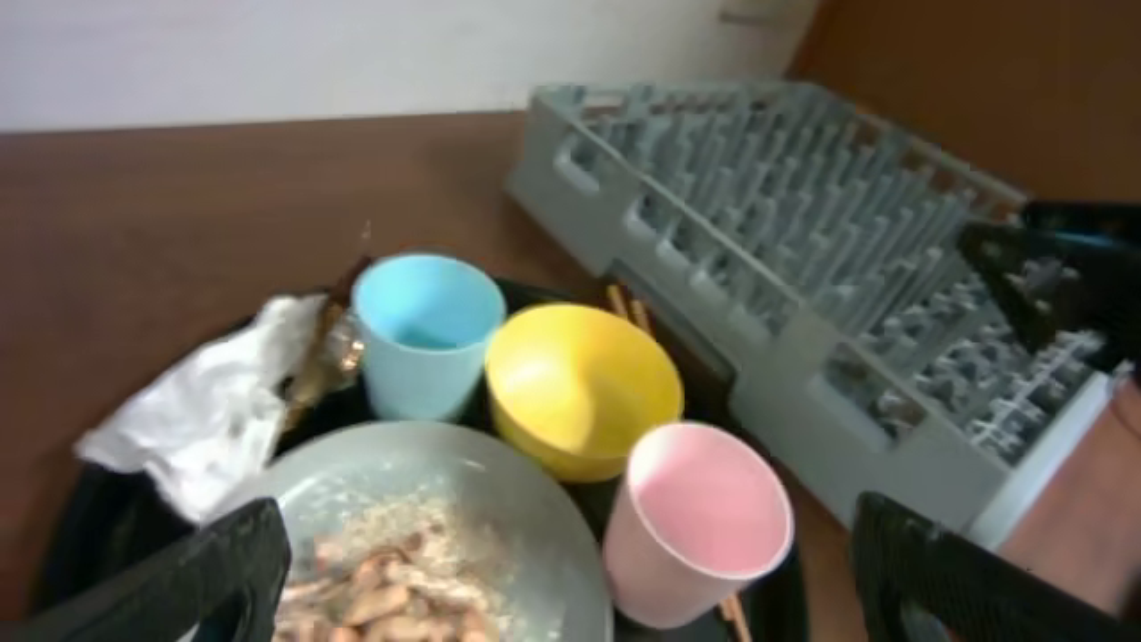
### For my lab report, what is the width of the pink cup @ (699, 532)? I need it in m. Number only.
0.093

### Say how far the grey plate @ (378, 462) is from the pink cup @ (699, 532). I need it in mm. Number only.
178

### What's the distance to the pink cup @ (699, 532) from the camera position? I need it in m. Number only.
0.319

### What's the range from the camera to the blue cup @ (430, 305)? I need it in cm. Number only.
34.0

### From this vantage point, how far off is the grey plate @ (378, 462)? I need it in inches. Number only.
12.1

